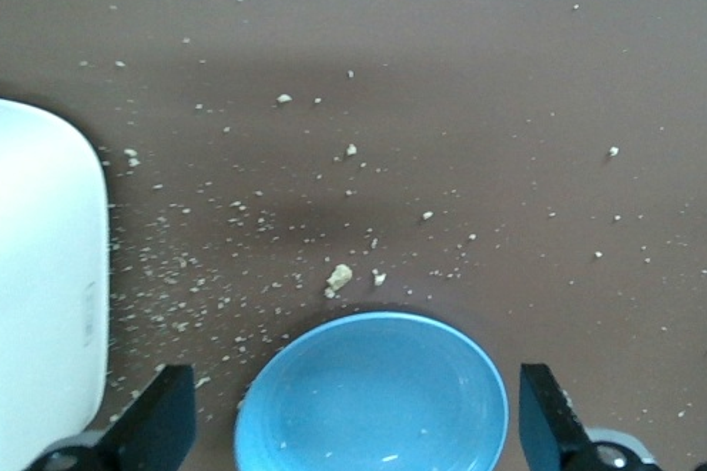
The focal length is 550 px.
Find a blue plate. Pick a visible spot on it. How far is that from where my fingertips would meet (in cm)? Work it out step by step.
Where the fingertips would meet: at (359, 376), depth: about 16.4 cm
Blue plate: at (381, 407), depth: about 41.2 cm
Forward = object depth - fingertip depth = 41.2 - 16.4 = 24.8 cm
Right of the fingertips: about 0.1 cm
Down from the fingertips: about 11.7 cm
Total distance = sqrt(forward^2 + right^2 + down^2) = sqrt(24.8^2 + 0.1^2 + 11.7^2) = 27.4 cm
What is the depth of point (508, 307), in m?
0.413
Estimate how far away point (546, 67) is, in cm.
36.8
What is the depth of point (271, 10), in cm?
33.2
